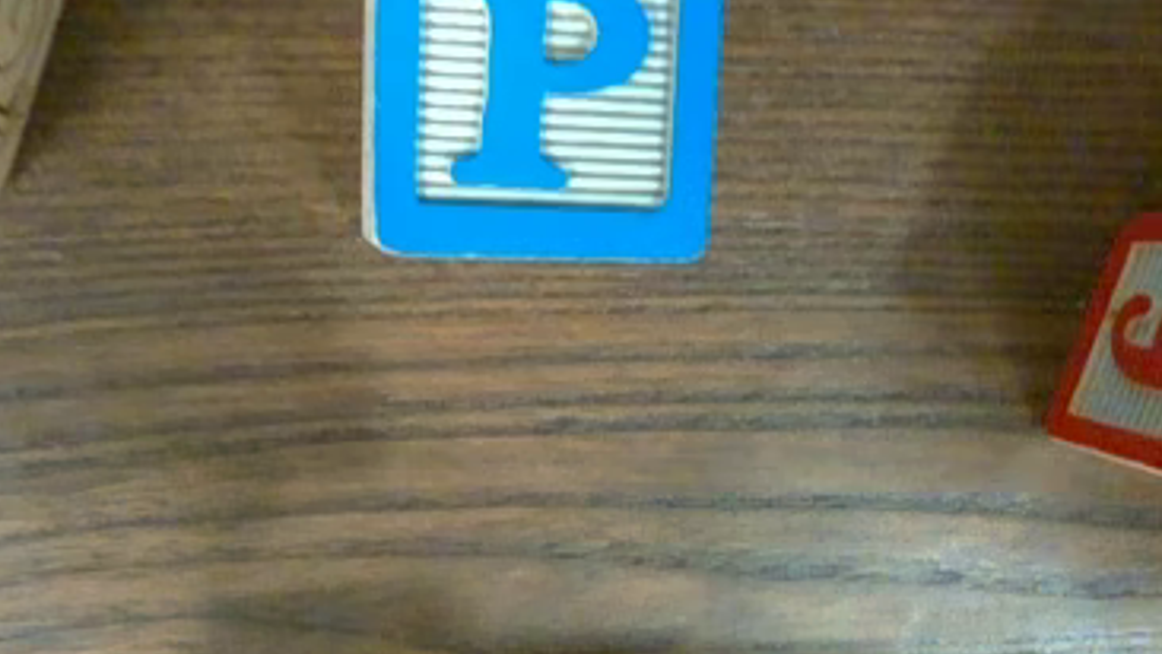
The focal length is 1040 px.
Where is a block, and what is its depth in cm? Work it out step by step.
Location: (541, 58)
Edges: (366, 71), (715, 85)
Span in pixels = √((715 - 366)² + (85 - 71)²) = 349 px
Physical span ≈ 3.1 cm
Depth = focal length · physical span / span in pixels = 1040 · 3.1 / 349 = 9.2 cm
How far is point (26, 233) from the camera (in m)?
0.114
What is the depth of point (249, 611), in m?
0.125
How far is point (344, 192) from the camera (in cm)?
11.8
